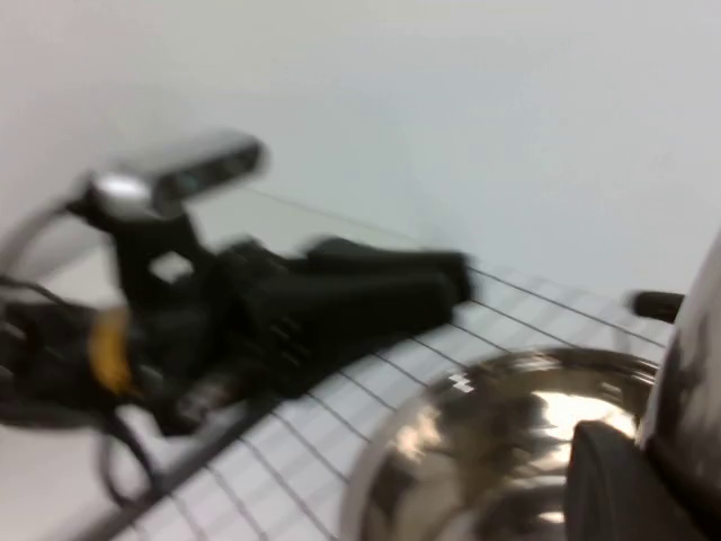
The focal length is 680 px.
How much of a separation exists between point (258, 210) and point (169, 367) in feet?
2.693

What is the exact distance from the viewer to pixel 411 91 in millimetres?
680

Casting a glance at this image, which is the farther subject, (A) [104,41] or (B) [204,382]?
(A) [104,41]

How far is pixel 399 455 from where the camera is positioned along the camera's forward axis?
1.435 ft

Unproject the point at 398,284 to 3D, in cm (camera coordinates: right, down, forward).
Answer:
(1.4, 0.0, 24.0)

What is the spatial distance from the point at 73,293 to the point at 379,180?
495 millimetres

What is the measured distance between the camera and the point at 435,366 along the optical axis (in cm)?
63.7

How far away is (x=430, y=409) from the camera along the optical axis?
0.452m

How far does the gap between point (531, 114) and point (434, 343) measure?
0.229 meters

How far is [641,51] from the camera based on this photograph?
0.474m

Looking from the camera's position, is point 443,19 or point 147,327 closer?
point 147,327

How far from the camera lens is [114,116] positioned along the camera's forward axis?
3.483ft

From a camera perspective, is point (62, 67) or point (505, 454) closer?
point (505, 454)

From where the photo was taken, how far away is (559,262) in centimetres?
66.7

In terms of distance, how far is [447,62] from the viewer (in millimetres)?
619

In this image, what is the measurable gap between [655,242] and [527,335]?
0.134 metres

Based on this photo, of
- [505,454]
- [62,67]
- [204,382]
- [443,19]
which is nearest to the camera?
[204,382]

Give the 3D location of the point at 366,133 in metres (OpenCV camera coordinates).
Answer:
(0.009, -0.173, 0.780)

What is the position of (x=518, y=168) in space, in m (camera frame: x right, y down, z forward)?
(0.148, -0.108, 0.633)

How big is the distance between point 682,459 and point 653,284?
0.536 metres

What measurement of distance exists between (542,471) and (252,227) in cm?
65.0

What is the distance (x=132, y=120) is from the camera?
1.076 metres

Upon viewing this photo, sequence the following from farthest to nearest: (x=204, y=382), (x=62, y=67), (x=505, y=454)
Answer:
(x=62, y=67)
(x=505, y=454)
(x=204, y=382)
